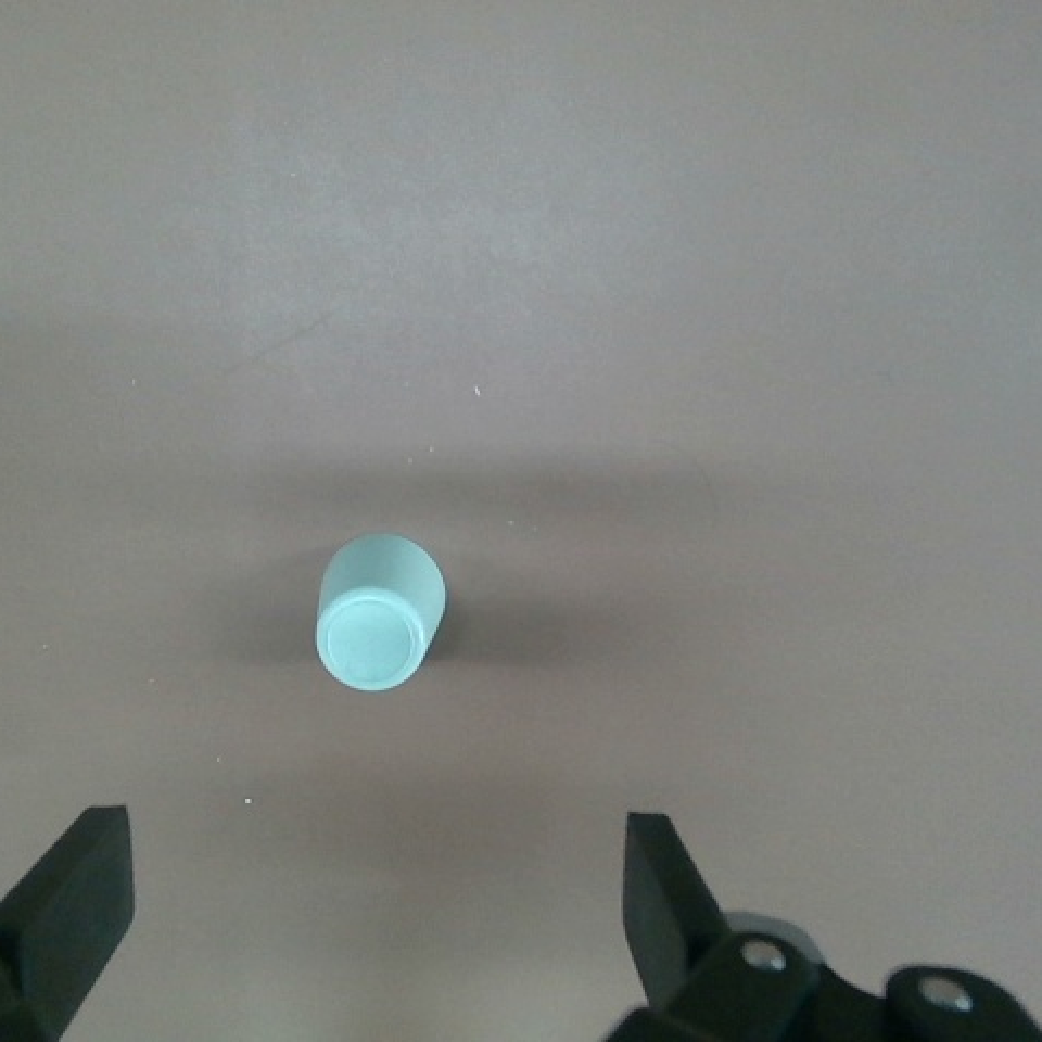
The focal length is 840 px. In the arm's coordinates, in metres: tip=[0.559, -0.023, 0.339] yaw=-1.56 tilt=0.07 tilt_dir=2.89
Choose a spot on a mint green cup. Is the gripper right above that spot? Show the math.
Mint green cup: at (380, 608)
Going straight down, the gripper lands at: (428, 518)
Offset right in the picture ≈ -0.022 m
Offset up in the picture ≈ -0.030 m
Picture right, in the arm's axes = (cos(yaw), sin(yaw)) = (cos(-1.56), sin(-1.56)) = (0.011, -1.000)
Picture up, in the arm's axes = (-sin(yaw), cos(yaw)) = (1.000, 0.011)
Move = offset right × picture right + offset up × picture up = -0.022 × (0.011, -1.000) + (-0.030) × (1.000, 0.011) = (-0.030, 0.022) m
Goal = tip + move = (0.559, -0.023) + (-0.030, 0.022) = (0.529, -0.001) m
Length of the move = √((-0.030)² + 0.022²) = 0.037 m
Lined up (within 0.02 m)? 0.037 ≥ 0.02, so no
